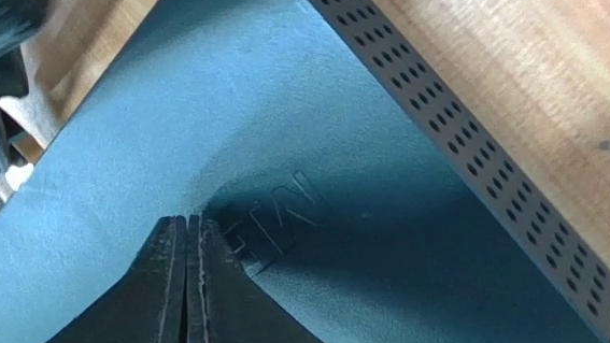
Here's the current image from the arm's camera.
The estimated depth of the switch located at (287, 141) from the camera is 5.1 inches.
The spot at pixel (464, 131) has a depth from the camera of 5.1 inches.
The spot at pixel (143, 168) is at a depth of 5.6 inches.
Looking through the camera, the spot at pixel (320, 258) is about 5.2 inches away.
